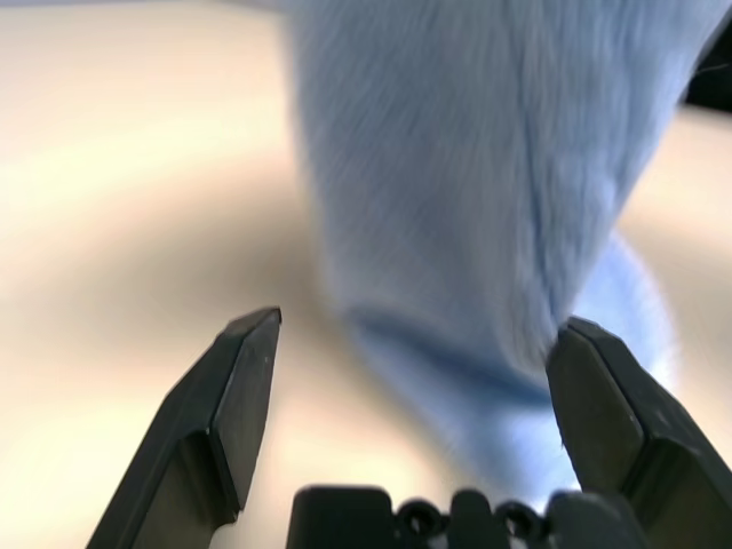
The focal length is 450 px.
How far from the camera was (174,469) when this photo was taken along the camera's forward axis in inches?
2.62

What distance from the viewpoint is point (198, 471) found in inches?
2.89

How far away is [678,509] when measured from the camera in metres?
0.071

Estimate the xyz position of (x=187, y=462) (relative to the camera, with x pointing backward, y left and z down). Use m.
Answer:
(-0.070, 0.028, 0.029)

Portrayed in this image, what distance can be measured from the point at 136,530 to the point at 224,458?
19 mm

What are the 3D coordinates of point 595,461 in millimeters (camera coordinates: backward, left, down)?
(-86, -44, 35)

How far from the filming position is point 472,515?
2.43 inches

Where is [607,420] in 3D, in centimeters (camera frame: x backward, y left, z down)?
(-8.3, -4.5, 2.6)

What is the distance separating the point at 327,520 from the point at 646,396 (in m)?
0.059

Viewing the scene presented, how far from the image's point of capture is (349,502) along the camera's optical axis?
0.205 feet

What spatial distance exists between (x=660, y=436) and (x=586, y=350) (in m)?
0.026

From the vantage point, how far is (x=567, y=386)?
101 millimetres

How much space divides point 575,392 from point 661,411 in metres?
0.022

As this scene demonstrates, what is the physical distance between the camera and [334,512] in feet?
0.200

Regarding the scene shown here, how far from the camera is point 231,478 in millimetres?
79

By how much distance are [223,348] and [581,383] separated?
7.5 centimetres

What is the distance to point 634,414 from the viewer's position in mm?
75
